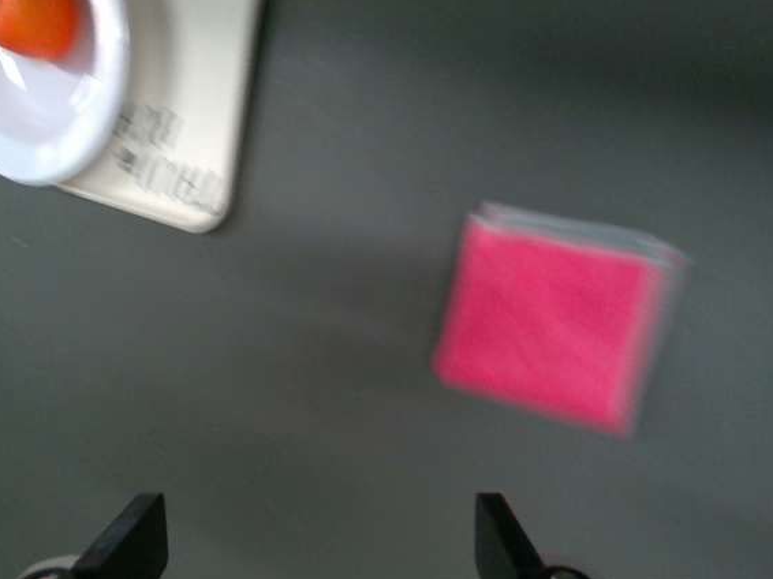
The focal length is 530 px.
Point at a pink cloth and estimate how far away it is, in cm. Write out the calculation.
Pixel: (552, 317)
Edges: (528, 407), (570, 240)
Apparent size = √((570 - 528)² + (407 - 240)²) = 172 px
Physical size ≈ 11.1 cm
Depth = focal length · physical size / apparent size = 530 · 11.1 / 172 = 34.2 cm
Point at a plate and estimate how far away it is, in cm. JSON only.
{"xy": [36, 119], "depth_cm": 47.4}
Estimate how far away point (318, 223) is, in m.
0.397
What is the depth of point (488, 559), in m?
0.133
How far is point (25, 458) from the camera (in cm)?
58.0
